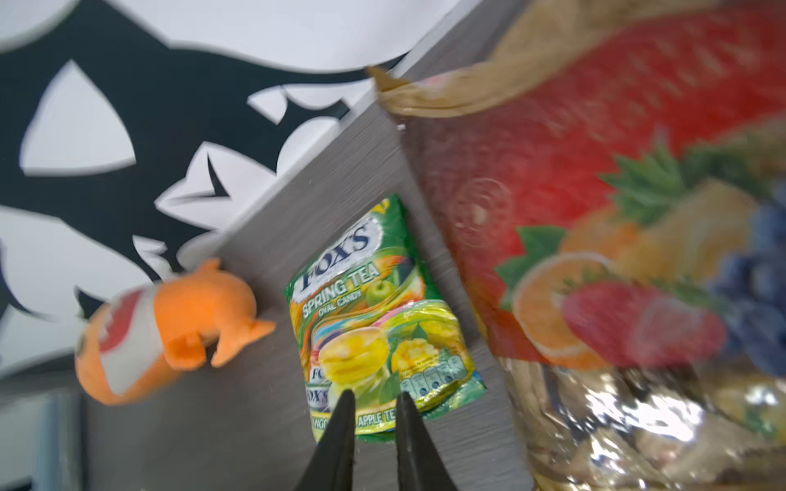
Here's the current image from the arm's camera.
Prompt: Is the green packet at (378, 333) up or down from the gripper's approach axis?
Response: down

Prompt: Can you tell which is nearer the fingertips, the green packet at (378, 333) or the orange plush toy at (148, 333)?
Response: the green packet

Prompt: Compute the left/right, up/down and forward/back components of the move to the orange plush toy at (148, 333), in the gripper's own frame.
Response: left by 21.3 cm; down by 9.1 cm; forward by 12.9 cm

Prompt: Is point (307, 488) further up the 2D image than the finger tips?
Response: no

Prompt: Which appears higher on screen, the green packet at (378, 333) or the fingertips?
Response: the green packet at (378, 333)

